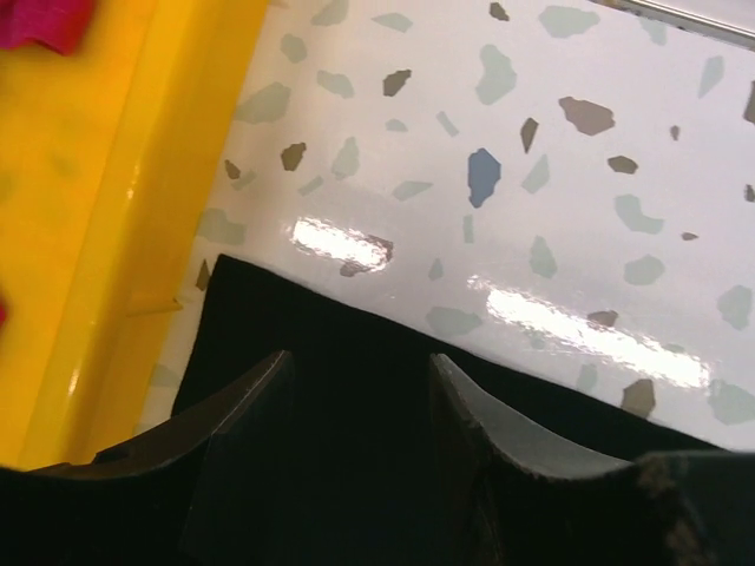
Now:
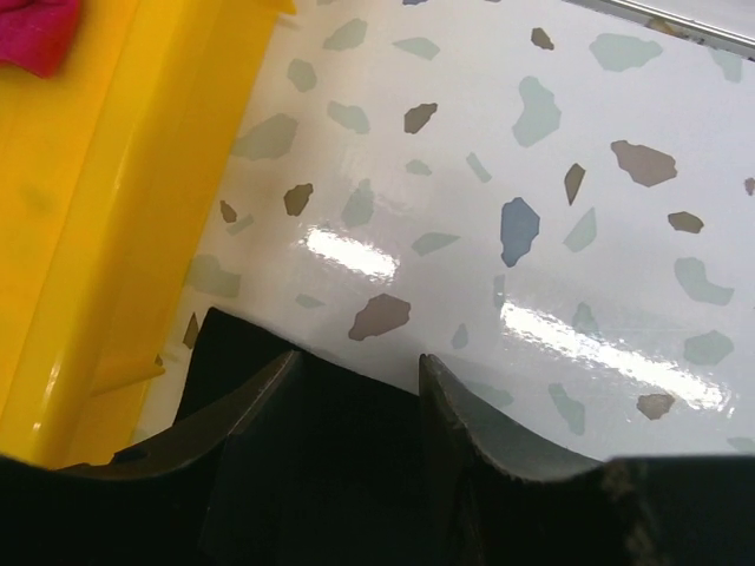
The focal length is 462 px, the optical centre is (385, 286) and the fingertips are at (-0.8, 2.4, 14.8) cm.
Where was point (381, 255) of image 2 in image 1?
[366, 202]
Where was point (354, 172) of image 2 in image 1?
[341, 132]
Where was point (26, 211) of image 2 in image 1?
[52, 178]
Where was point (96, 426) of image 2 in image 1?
[127, 352]
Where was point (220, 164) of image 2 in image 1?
[224, 128]
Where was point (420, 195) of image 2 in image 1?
[398, 149]
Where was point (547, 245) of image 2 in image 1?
[508, 188]
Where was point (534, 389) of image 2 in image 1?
[500, 313]
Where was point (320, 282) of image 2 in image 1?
[314, 228]
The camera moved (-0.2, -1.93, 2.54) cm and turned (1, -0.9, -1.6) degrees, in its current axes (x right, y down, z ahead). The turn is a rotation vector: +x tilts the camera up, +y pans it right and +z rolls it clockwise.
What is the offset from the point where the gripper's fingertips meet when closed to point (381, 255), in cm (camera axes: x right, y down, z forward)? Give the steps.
Match in image 1: (366, 202)
Lens distortion: small
With the camera's turn undone = (366, 202) rotated by (-1, 0.9, 1.6) degrees = (376, 210)
Shift in y = 210 - 255 = -45 px
Pixels from centre = 210 - 286 = -76 px
Depth = (focal length * move down - pixels from centre * move ahead) / shift = (462 * (-1.93) - (-76) * 2.54) / (-45) = (-891.66 - (-193.04)) / (-45) = -698.62 / (-45) = 15.5 cm
Right of the camera = (x - centre x) * depth / focal length = (381 - 385) * 15.5 / 462 = -0.1 cm
Down from the camera = (y - centre y) * depth / focal length = (255 - 286) * 15.5 / 462 = -1.0 cm
Offset = (right, down, depth) - fingertips = (-0.1, -1.0, 15.5) - (-0.8, 2.4, 14.8) = (0.7, -3.4, 0.7) cm
Would closing now pinch that exact spot? no
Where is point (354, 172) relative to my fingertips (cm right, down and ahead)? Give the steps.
Match in image 1: (341, 132)
Lens distortion: small
With the camera's turn undone = (341, 132) rotated by (-1, 0.9, 1.6) degrees = (353, 140)
Shift in y = 140 - 172 = -32 px
Pixels from centre = 140 - 286 = -146 px
Depth = (focal length * move down - pixels from centre * move ahead) / shift = (462 * (-1.93) - (-146) * 2.54) / (-32) = (-891.66 - (-370.84)) / (-32) = -520.82 / (-32) = 16.3 cm
Right of the camera = (x - centre x) * depth / focal length = (354 - 385) * 16.3 / 462 = -1.1 cm
Down from the camera = (y - centre y) * depth / focal length = (172 - 286) * 16.3 / 462 = -4.0 cm
Offset = (right, down, depth) - fingertips = (-1.1, -4.0, 16.3) - (-0.8, 2.4, 14.8) = (-0.3, -6.4, 1.5) cm
Would closing now pinch that exact spot? no
